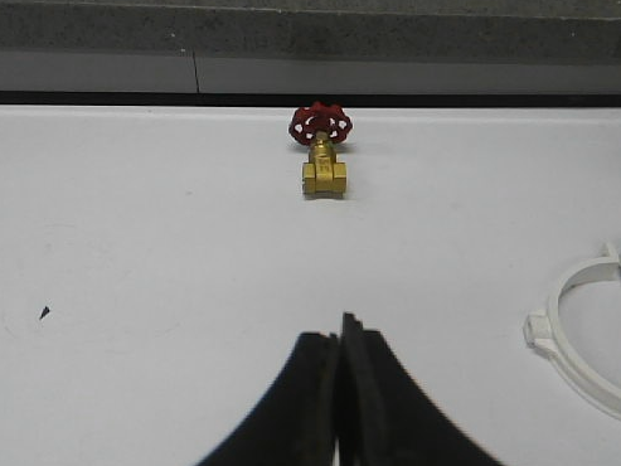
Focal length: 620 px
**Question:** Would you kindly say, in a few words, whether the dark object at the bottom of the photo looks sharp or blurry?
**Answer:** It looks blurry

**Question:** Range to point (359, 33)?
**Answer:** 526 millimeters.

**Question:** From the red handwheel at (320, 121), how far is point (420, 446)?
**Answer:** It's about 452 millimeters.

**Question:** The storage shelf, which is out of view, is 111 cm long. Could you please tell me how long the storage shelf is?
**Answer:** The storage shelf is 111 cm long.

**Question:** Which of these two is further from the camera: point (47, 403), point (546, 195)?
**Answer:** Point (546, 195), it's more distant.

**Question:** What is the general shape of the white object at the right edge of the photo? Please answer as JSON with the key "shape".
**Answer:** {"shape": "ring"}

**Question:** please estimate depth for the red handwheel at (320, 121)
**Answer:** About 512 millimeters from the camera.

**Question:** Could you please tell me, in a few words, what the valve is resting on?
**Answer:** A white surface

